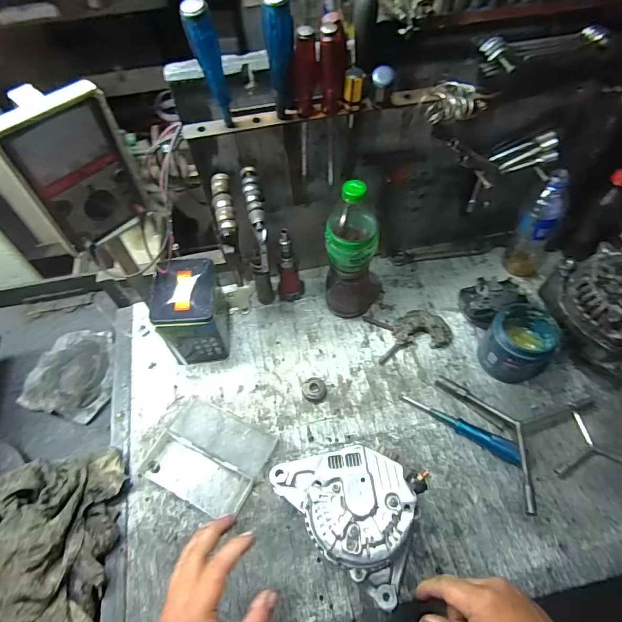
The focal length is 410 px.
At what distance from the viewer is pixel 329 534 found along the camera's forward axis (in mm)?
432

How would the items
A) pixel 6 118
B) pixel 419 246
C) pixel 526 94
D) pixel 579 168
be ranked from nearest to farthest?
pixel 6 118, pixel 526 94, pixel 579 168, pixel 419 246

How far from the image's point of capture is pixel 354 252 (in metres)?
0.602

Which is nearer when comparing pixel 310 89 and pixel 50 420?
pixel 310 89

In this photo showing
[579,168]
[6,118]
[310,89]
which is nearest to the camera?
[6,118]

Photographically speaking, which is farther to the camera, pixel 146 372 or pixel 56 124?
pixel 146 372

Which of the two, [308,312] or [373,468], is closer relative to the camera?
[373,468]

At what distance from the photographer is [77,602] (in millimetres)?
525

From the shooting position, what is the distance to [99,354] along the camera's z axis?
30.51 inches

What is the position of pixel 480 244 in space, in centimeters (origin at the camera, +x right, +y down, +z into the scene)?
(34.9, -13.7, 85.6)

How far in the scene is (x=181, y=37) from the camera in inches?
87.91

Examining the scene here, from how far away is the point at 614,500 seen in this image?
1.921 ft

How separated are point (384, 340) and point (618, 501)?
40.2 centimetres

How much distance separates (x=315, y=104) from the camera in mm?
504

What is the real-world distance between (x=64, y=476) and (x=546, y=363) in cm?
77.2

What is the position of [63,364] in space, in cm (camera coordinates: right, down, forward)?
(-44.9, 9.7, 75.1)

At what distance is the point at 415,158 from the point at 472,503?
51.3cm

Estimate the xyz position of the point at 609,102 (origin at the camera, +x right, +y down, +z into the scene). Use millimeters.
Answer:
(445, -311, 617)

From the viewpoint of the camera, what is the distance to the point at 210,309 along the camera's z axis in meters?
0.633

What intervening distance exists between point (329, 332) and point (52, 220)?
0.451 metres

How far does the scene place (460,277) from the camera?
80.3cm

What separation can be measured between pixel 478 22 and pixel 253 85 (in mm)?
281

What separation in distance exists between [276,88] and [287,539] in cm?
57.4
